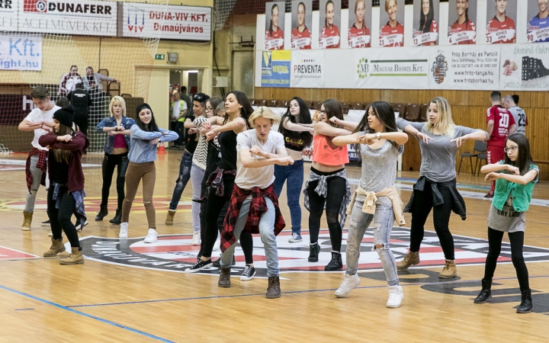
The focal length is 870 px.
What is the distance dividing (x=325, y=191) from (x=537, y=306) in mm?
2676

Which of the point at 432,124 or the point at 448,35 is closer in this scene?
the point at 432,124

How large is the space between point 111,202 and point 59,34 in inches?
582

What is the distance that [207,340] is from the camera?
20.1 ft

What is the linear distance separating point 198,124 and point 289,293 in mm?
3192

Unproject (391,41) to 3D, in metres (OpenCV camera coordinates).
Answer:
(3.39, -3.77, 25.25)

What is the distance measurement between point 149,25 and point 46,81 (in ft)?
14.6

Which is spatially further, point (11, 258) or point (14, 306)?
point (11, 258)

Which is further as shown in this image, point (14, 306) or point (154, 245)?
point (154, 245)

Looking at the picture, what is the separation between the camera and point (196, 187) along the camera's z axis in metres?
10.8

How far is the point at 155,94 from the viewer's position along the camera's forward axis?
31828 mm

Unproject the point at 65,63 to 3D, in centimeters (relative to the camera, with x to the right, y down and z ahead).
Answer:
(-683, -353, 2855)

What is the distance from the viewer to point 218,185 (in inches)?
334

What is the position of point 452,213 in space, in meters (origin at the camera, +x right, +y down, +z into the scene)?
(3.08, 0.72, 15.10)

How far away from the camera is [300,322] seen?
677 cm

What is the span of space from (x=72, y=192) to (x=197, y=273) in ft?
5.25

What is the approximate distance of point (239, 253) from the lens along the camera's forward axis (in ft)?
33.7

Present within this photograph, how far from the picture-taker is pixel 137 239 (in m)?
11.2

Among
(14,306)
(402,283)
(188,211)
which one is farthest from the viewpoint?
(188,211)

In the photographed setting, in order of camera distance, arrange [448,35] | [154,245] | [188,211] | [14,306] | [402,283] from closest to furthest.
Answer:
[14,306], [402,283], [154,245], [188,211], [448,35]

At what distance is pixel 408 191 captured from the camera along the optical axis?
18250 millimetres

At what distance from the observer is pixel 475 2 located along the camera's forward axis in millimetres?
22984

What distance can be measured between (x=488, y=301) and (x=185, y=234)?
16.8ft
